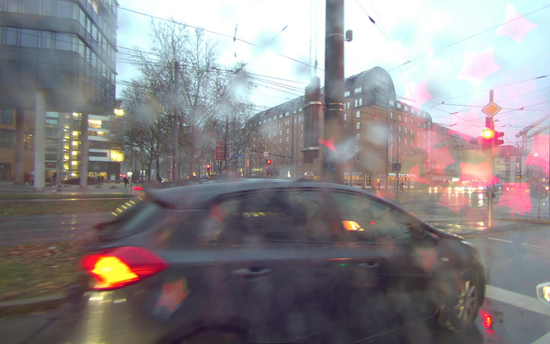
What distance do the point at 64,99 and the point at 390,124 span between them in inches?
2609

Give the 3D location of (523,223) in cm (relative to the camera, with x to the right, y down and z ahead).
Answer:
(872, 167, 998)

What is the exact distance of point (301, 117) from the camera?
609 cm

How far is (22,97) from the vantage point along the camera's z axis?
3243 centimetres

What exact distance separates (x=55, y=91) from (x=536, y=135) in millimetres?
38346

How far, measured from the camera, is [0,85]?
28.0 metres

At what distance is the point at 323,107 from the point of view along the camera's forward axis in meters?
6.04

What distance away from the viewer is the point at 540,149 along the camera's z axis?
29.9ft

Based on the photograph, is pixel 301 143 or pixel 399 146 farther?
pixel 399 146

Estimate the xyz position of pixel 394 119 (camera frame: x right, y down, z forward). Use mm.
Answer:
(30462, -13680, 72975)

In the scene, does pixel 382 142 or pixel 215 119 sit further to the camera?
pixel 382 142

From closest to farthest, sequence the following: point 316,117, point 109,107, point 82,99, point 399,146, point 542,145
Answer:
1. point 316,117
2. point 542,145
3. point 82,99
4. point 109,107
5. point 399,146

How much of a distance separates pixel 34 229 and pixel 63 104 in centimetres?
3443

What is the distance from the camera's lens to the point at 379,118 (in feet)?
223

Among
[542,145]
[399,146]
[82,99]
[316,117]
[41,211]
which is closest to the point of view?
[316,117]

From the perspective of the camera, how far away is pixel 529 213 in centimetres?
1259

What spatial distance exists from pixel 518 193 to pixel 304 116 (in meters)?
8.52

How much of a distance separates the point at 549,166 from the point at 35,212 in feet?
62.6

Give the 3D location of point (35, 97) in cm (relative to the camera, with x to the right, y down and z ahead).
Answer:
(-2432, -742, 2834)

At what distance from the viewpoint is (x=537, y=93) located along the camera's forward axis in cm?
906

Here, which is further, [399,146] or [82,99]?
[399,146]

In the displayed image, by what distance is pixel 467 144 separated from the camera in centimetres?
1029

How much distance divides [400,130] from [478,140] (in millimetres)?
70299
